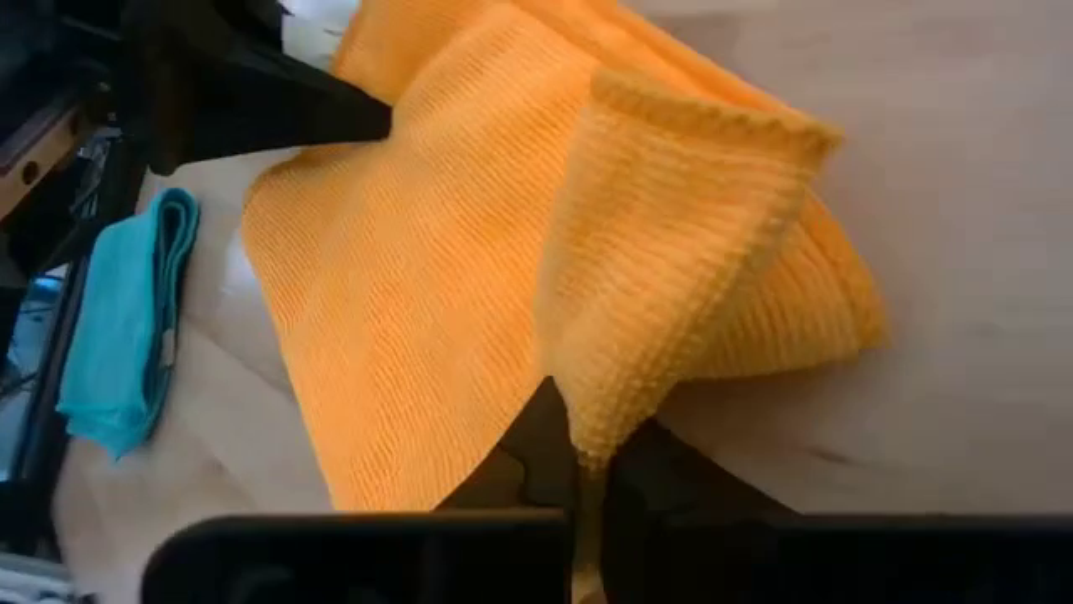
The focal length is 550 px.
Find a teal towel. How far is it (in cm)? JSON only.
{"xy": [124, 319], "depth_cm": 32.0}
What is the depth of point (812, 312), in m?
0.09
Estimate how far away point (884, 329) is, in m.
0.09
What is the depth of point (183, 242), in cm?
32.1
